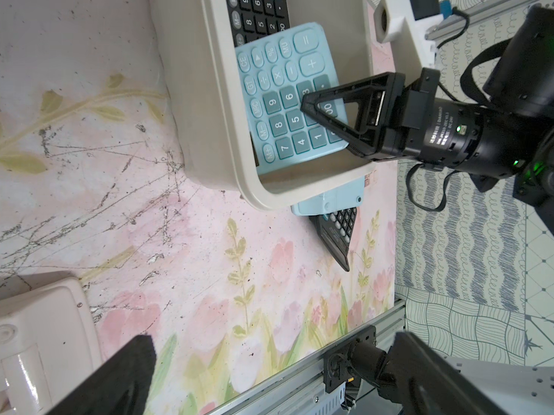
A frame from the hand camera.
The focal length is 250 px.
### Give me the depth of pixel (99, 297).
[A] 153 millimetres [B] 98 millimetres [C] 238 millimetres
C

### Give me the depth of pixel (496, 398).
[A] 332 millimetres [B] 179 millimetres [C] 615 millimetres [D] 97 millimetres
A

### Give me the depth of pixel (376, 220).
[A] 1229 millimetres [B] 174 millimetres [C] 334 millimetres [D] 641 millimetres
D

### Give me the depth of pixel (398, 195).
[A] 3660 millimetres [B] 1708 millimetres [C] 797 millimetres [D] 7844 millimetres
C

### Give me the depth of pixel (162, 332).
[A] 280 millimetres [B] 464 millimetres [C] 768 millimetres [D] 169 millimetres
A

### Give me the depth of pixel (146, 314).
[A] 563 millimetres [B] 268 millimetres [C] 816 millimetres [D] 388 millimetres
B

